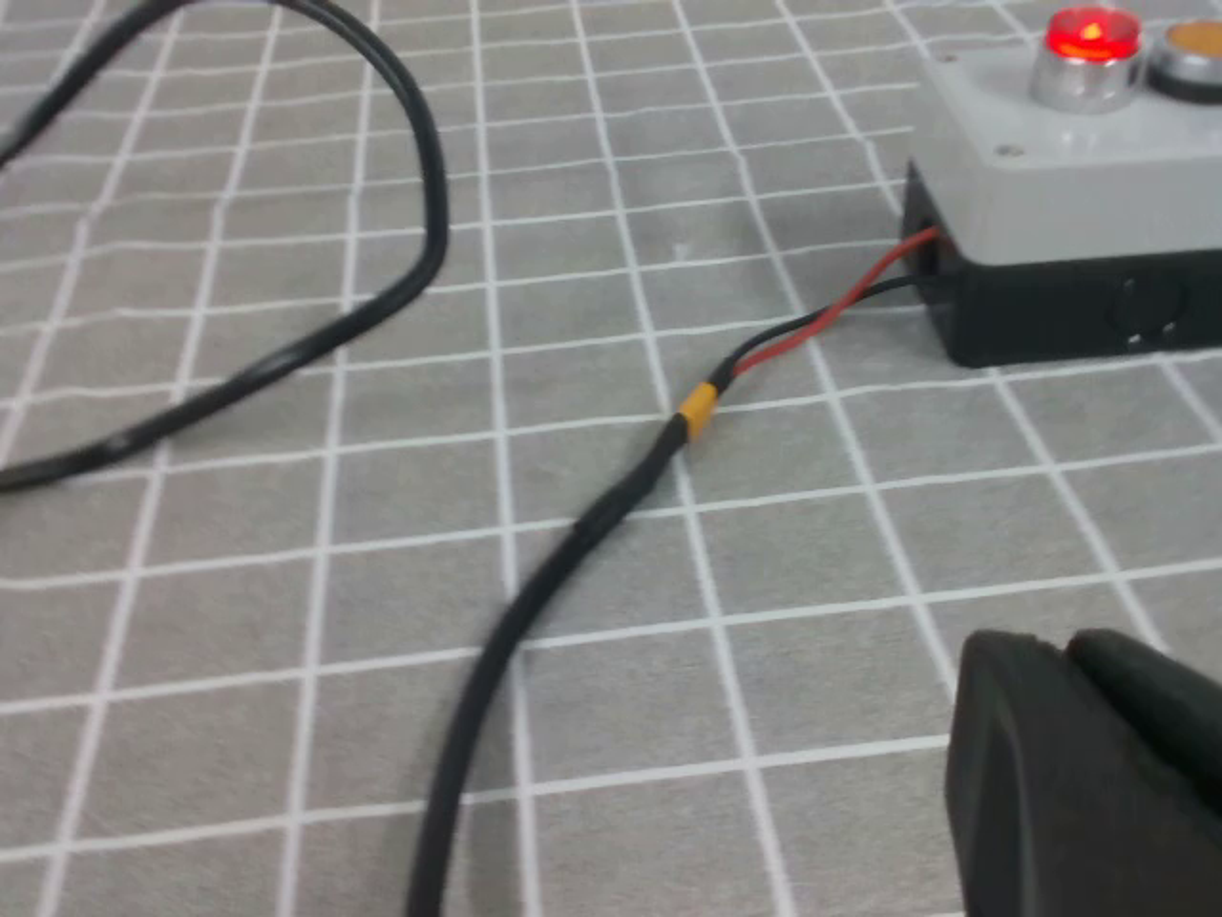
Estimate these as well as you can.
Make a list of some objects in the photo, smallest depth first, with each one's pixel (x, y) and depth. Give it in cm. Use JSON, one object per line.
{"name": "black cable", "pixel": [436, 837], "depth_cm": 23.5}
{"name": "black cable", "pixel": [371, 41], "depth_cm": 33.6}

